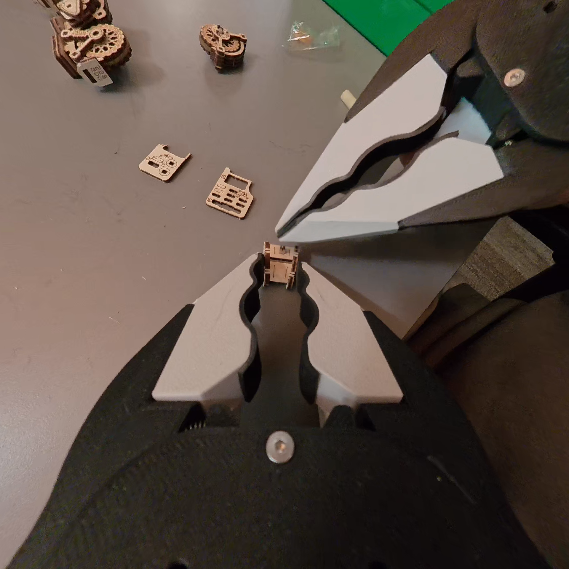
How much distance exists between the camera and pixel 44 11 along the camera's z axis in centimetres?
19.9

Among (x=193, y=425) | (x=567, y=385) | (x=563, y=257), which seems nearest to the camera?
(x=193, y=425)

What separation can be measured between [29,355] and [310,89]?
301 mm

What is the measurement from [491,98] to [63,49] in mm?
270

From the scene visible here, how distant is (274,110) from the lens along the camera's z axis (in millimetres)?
218

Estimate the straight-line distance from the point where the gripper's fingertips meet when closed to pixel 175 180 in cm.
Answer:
9.8

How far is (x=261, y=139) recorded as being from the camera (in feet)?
0.66

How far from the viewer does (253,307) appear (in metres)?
0.10

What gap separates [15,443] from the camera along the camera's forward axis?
4.09 inches

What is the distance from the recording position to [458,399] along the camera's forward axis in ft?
0.51

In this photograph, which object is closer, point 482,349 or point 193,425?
point 193,425

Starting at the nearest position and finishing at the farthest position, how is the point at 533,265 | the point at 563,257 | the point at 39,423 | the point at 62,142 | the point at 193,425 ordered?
the point at 193,425 < the point at 39,423 < the point at 62,142 < the point at 563,257 < the point at 533,265

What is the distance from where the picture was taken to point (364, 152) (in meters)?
0.11

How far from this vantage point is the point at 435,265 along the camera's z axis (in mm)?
191

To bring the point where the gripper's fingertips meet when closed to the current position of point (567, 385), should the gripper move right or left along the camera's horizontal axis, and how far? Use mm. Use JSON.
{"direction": "right", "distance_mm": 159}

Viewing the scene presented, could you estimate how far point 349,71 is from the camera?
0.27 meters

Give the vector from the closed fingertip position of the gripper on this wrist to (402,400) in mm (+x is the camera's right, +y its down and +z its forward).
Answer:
(31, 45, -89)

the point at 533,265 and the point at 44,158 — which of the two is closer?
the point at 44,158

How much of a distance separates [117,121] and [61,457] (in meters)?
0.21

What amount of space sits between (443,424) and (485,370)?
14.6 centimetres

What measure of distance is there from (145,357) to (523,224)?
30.4 cm

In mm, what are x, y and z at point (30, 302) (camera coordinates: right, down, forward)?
(-132, 9, 124)

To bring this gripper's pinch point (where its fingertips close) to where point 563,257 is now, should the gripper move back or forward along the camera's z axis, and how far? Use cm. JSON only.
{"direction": "forward", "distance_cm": 6.1}

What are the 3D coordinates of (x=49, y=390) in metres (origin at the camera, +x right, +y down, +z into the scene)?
(-0.111, 0.050, 0.113)

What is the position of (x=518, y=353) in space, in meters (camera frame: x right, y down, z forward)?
(0.159, 0.047, 0.162)

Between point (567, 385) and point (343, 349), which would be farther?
point (567, 385)

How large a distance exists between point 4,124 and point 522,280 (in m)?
1.85
